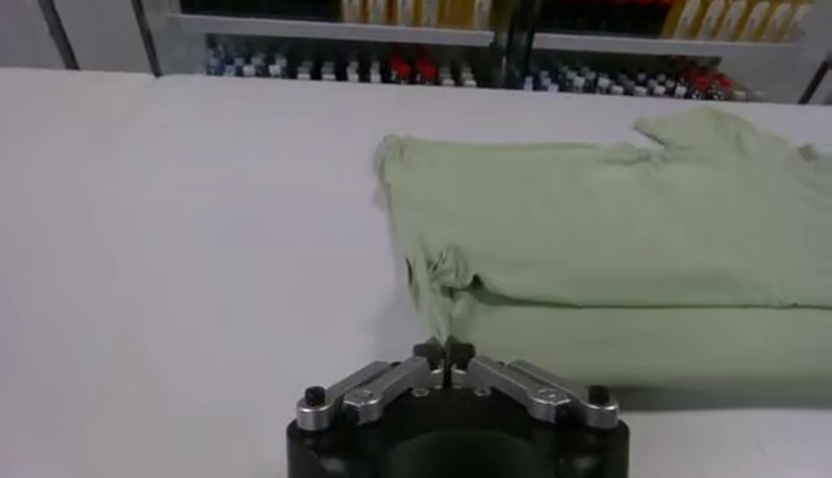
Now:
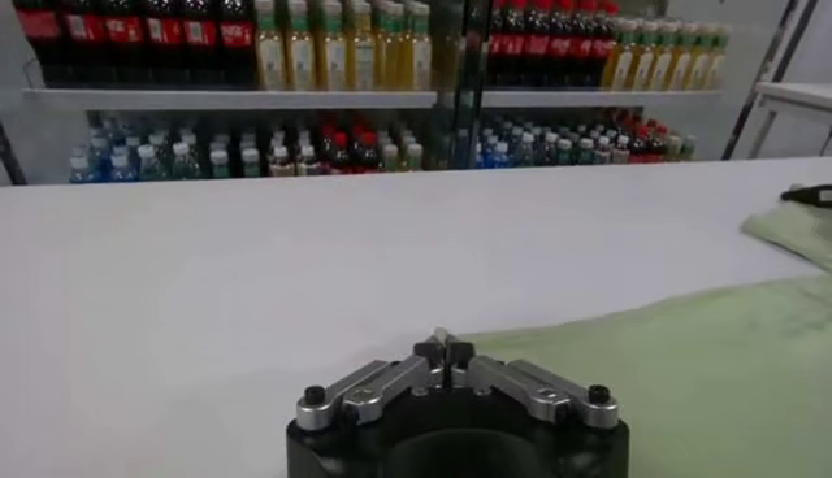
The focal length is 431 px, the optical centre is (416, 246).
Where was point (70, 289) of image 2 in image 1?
[215, 125]
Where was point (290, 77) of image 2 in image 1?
[366, 12]
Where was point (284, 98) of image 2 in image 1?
[359, 30]
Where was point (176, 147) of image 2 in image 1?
[271, 68]
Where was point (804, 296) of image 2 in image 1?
[661, 181]
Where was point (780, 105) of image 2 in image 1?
out of view
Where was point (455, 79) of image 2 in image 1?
[509, 19]
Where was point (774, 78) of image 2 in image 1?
out of view
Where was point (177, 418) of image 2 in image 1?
[265, 177]
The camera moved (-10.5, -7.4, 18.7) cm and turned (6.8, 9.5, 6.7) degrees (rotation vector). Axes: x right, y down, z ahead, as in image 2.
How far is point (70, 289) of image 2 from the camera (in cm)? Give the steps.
In image 1: (215, 125)
Lens distortion: small
Without the rotation = (215, 125) rotated by (-6.8, -9.5, -6.7) degrees = (115, 200)
Shift in y = 200 - 289 = -89 px
Pixels from centre = 200 - 246 = -46 px
Depth = (focal length * move down - pixels from centre * move ahead) / shift = (431 * (-7.4) - (-46) * 18.7) / (-89) = (-3189.4 - (-860.2)) / (-89) = -2329.2 / (-89) = 26.2 cm
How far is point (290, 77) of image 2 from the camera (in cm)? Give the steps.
In image 1: (366, 12)
Lens distortion: small
Without the rotation = (366, 12) rotated by (-6.8, -9.5, -6.7) degrees = (272, 78)
Shift in x = 272 - 290 = -18 px
Pixels from centre = 272 - 416 = -144 px
Depth = (focal length * move right - pixels from centre * move ahead) / shift = (431 * (-10.5) - (-144) * 18.7) / (-18) = (-4525.5 - (-2692.8)) / (-18) = -1832.7 / (-18) = 101.8 cm
